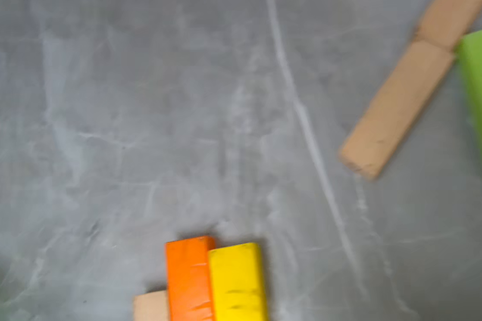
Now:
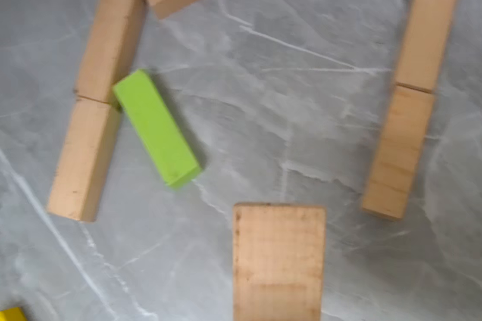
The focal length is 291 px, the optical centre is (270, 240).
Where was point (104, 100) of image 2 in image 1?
[449, 48]
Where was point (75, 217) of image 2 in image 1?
[369, 170]
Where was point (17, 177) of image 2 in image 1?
[298, 105]
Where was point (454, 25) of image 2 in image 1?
out of view
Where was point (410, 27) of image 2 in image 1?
out of view
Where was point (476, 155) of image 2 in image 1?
out of view
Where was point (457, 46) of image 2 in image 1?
out of view
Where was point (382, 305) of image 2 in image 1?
out of view
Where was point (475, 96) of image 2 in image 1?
out of view
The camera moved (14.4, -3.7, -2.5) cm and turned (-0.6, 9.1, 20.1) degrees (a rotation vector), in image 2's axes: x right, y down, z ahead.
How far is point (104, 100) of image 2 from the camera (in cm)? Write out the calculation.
Same point in image 1: (449, 48)
Lens distortion: small, but non-square pixels can throw off triangulation
Depth ≈ 19.4 cm
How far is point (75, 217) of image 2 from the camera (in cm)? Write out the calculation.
Same point in image 1: (369, 170)
Lens distortion: small, but non-square pixels can throw off triangulation
Depth ≈ 19.2 cm
